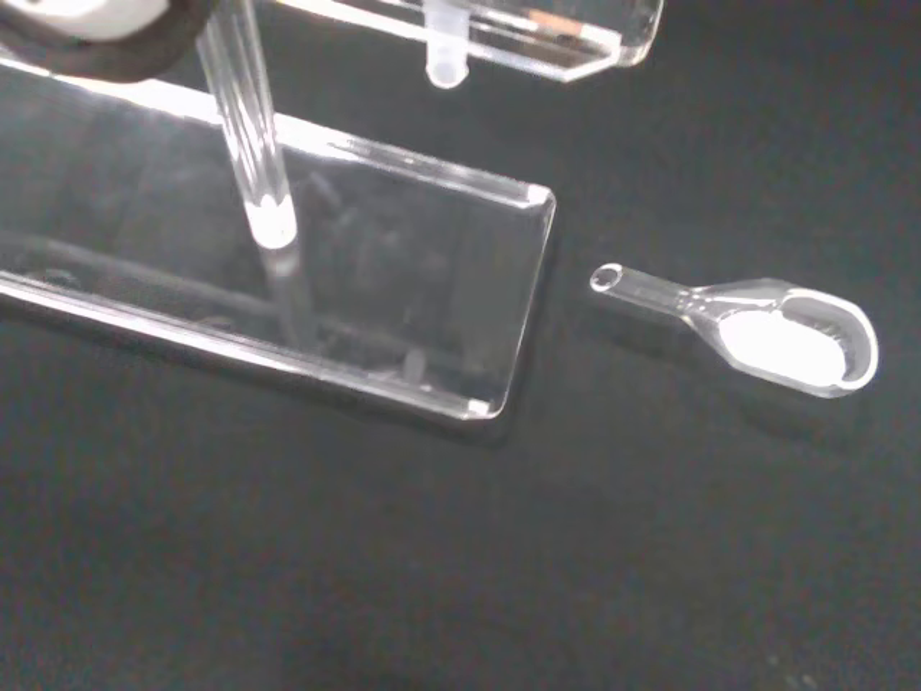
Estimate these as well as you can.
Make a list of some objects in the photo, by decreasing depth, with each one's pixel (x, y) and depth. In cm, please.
- clear acrylic stand: [223, 226], 33.1 cm
- clear glass weighing funnel: [816, 343], 32.8 cm
- white plastic tube: [232, 58], 23.0 cm

